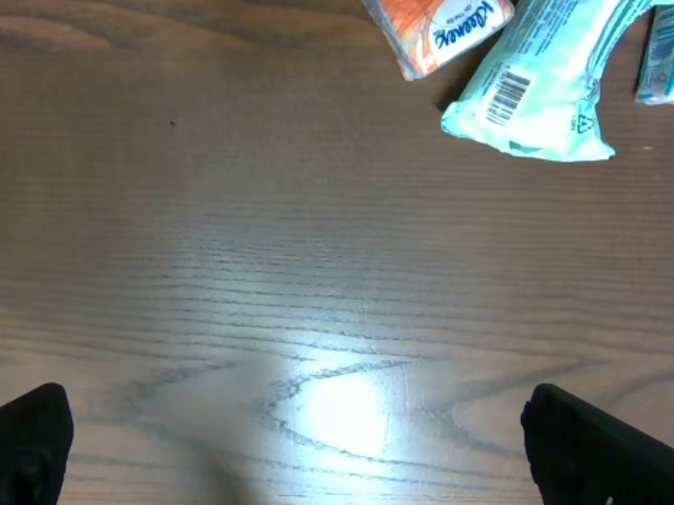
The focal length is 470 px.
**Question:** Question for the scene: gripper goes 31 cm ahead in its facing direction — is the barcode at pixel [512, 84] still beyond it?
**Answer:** no

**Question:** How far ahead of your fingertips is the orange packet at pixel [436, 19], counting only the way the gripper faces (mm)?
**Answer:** About 161 mm along the axis.

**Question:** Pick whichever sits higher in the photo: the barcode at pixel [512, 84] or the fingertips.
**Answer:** In the photo, the barcode at pixel [512, 84] appears higher than the fingertips.

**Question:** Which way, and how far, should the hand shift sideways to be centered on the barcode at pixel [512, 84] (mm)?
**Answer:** Around 102 mm right.

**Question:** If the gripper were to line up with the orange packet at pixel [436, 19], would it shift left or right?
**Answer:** Should be right.

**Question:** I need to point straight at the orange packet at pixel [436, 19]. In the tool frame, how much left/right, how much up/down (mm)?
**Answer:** The gripper should go 64 mm right and 72 mm up.

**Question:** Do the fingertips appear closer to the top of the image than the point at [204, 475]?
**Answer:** Yes.

